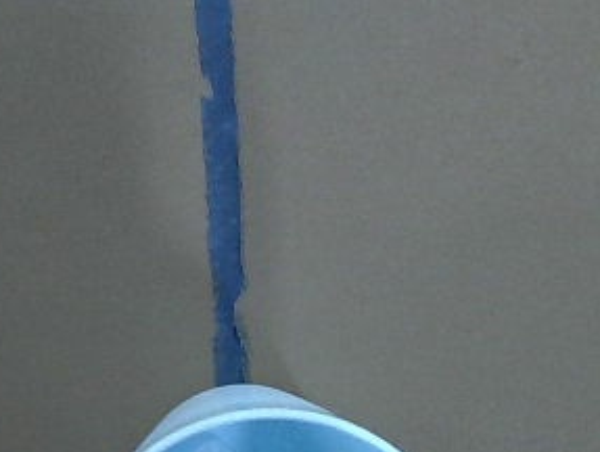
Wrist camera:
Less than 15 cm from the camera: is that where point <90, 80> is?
no

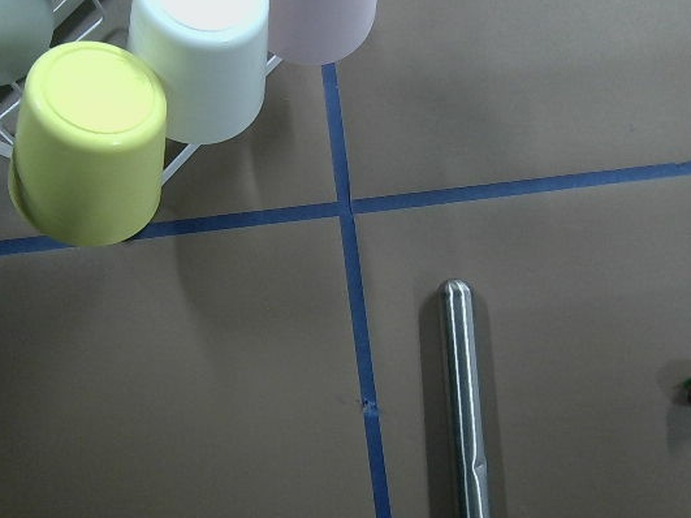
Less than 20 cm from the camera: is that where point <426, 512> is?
no

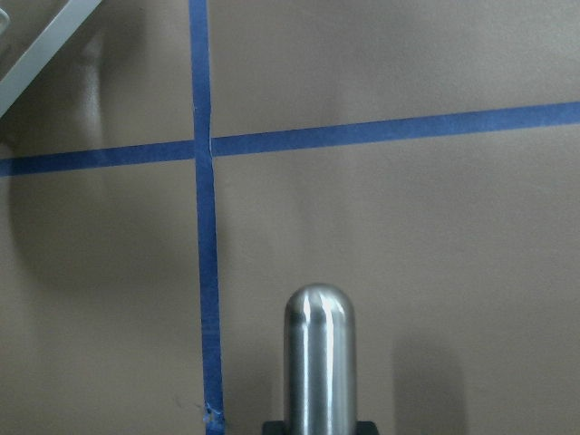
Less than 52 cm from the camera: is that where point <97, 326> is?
yes

